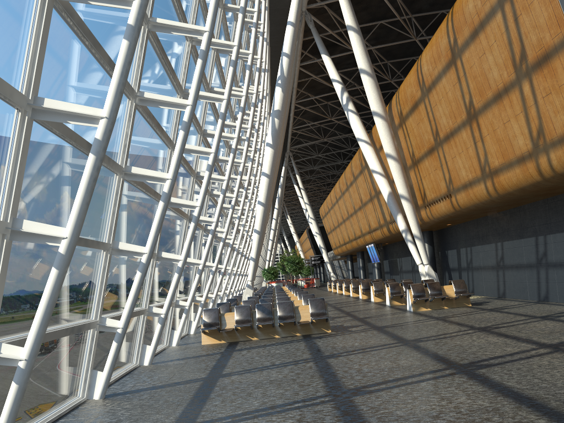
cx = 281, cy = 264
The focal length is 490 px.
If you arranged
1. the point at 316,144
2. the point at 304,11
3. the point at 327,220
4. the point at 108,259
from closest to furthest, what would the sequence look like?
the point at 108,259
the point at 304,11
the point at 327,220
the point at 316,144

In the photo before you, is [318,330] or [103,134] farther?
[318,330]

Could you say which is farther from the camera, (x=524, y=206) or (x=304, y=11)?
(x=304, y=11)

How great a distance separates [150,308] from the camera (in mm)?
9718

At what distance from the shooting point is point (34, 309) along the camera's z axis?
205 inches

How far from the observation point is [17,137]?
14.2 ft

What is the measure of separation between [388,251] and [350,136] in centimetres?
2803

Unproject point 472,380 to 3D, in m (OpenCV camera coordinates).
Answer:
(2.35, 1.44, 5.98)

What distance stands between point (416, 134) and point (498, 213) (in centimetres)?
402

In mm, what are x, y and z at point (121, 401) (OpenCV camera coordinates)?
(-2203, 1887, 6662)

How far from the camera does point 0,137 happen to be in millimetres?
4114

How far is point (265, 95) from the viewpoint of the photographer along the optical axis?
20.7 meters

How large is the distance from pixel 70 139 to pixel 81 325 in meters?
2.46

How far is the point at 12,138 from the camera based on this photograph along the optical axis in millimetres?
4290

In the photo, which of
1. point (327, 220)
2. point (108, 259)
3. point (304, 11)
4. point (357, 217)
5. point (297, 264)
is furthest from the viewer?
point (297, 264)

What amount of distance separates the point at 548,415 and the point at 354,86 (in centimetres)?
4193

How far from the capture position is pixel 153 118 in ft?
26.5

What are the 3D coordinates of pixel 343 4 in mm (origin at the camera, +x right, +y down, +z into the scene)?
(2312, -9683, 18117)

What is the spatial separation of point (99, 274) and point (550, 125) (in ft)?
30.7

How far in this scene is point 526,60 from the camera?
1019cm

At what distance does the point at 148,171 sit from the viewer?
7090mm

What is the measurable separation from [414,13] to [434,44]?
2074 cm

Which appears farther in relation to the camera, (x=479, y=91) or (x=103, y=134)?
(x=479, y=91)
